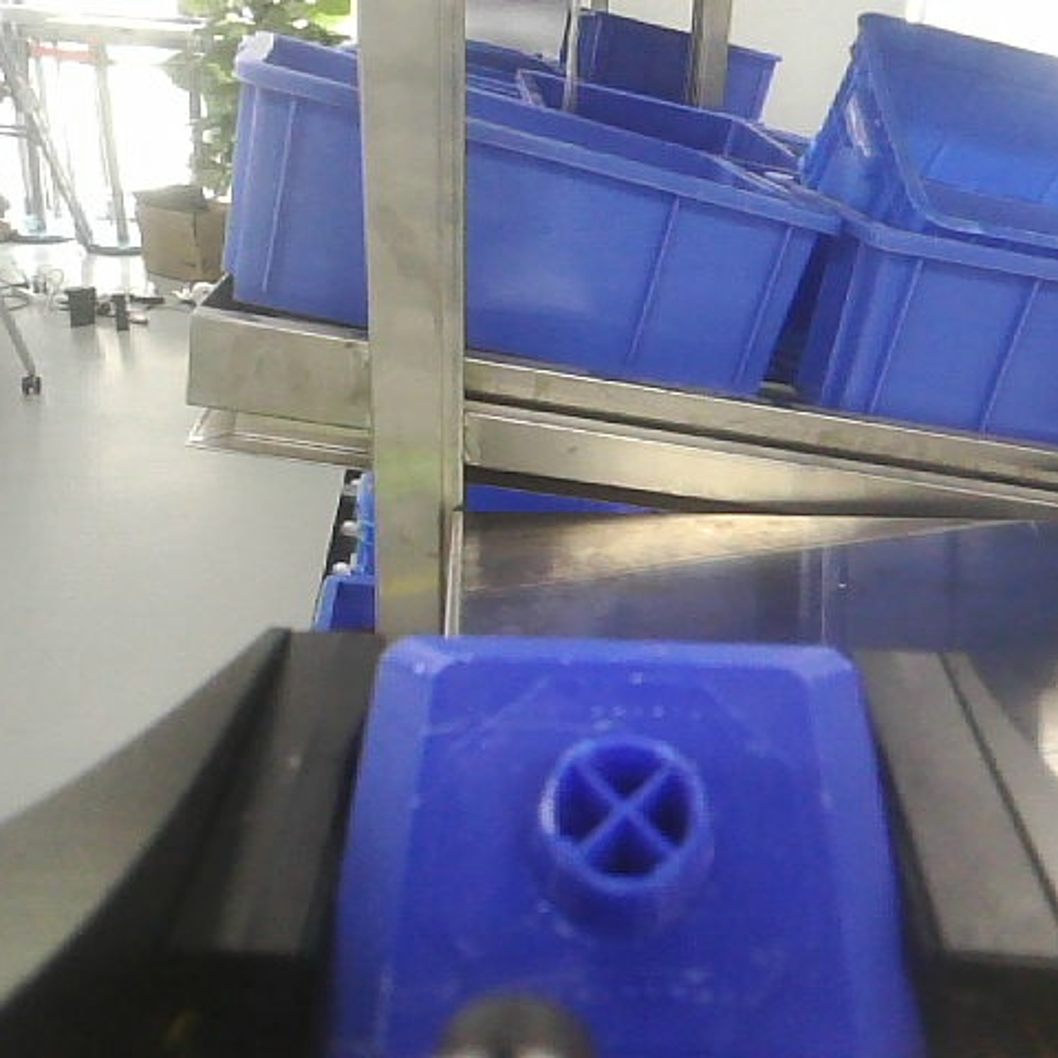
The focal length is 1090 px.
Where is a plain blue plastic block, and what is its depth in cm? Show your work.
Location: (620, 832)
Endpoints: (347, 848), (889, 848)
Span in pixels = 889 − 347 = 542 px
Physical span ≈ 4.1 cm
Distance from the camera = focal length × physical span ÷ span in pixels = 1090 × 4.1 ÷ 542 = 8.2 cm
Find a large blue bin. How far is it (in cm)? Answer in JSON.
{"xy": [624, 254], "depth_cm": 85.2}
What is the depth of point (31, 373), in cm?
296.1
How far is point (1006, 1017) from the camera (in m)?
0.074
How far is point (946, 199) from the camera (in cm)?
113.1
